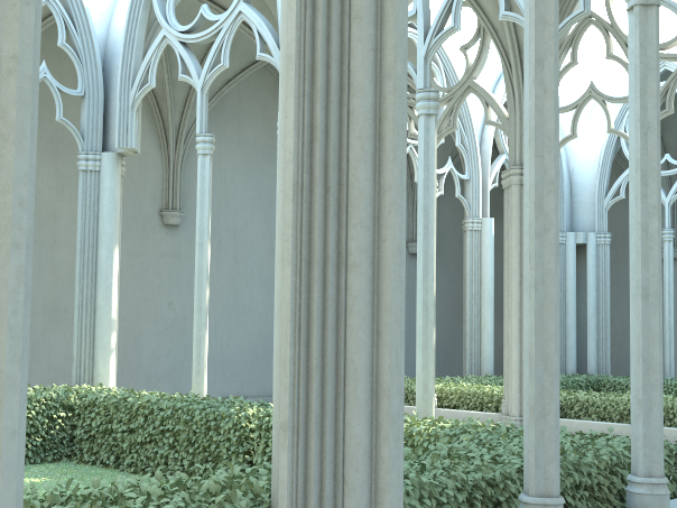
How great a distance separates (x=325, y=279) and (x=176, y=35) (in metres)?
8.99

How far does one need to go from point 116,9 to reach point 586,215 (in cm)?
1286

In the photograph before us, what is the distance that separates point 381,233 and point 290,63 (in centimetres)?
81

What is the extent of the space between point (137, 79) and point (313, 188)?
9368 mm

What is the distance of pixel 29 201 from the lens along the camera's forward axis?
10.4 feet

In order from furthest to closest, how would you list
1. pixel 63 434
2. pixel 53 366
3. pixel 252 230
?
pixel 252 230 > pixel 53 366 > pixel 63 434

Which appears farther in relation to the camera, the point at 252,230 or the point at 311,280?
the point at 252,230

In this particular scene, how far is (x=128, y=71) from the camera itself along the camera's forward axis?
42.7ft

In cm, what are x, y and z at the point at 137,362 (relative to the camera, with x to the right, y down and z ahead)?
(-388, 210, 1893)

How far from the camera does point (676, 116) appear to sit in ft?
82.5

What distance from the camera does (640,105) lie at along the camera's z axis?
260 inches

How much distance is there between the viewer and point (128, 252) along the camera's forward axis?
18.9m

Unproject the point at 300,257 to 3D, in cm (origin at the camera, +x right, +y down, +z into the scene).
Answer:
(-16, 1, 411)

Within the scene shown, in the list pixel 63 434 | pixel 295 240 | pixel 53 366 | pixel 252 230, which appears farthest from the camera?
pixel 252 230

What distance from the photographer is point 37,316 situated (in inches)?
682

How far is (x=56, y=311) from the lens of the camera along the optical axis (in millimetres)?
17623

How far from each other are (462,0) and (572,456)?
15.9 ft

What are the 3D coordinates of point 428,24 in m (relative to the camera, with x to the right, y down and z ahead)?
(0.88, -2.27, 9.94)

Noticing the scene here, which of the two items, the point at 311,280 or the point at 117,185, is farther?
the point at 117,185

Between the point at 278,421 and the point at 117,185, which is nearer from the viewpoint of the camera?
the point at 278,421

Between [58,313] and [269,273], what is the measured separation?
547 centimetres

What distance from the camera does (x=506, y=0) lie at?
932 centimetres

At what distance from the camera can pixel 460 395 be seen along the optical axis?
15.3 meters
